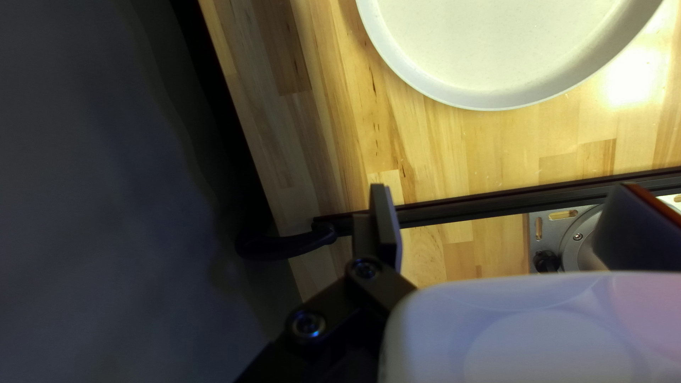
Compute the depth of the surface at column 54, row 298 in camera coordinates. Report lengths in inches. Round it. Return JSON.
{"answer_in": 11}

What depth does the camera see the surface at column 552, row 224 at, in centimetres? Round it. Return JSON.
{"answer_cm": 41}

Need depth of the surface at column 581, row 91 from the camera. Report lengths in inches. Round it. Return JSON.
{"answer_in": 14}

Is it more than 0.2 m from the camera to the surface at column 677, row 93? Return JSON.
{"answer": true}

